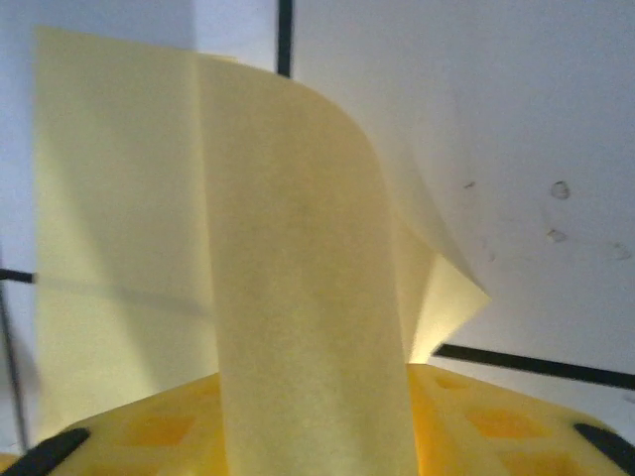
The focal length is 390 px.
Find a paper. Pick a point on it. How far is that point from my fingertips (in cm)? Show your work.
Where the fingertips would meet: pixel (325, 386), depth ≈ 9.3 cm
Paper: pixel (190, 168), depth ≈ 10.3 cm
Ahead = object depth - fingertip depth = 10.3 - 9.3 = 1.0 cm
Right of the fingertips ≈ -3.5 cm
Down from the fingertips ≈ -5.4 cm
Distance = √(ahead² + right² + down²) = √(1.0² + (-3.5)² + (-5.4)²) = 6.5 cm
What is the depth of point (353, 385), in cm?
8.1
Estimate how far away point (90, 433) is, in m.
0.063
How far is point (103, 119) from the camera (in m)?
0.106
